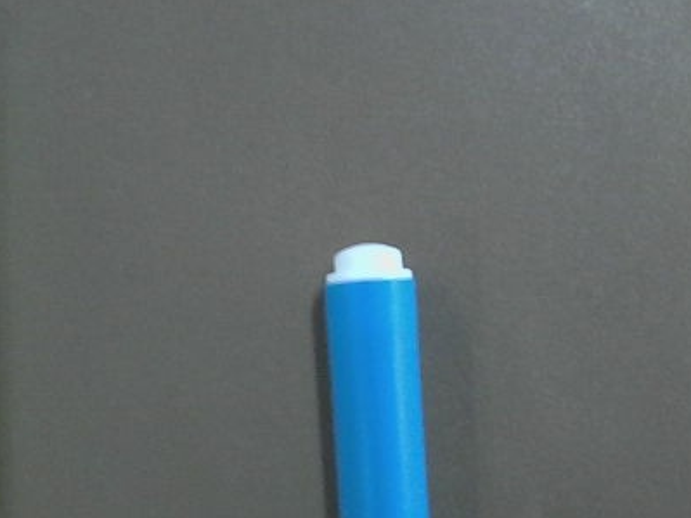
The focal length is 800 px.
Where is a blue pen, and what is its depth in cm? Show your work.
Pixel: (369, 288)
Endpoints: (338, 482), (424, 477)
Size in pixels = sqrt((424 - 338)**2 + (482 - 477)**2) = 86 px
Actual size ~ 1.5 cm
Depth = focal length * actual size / size in pixels = 800 * 1.5 / 86 = 14.0 cm
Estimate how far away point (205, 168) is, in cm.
15.0
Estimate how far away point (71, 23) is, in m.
0.15
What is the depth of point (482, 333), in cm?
15.0
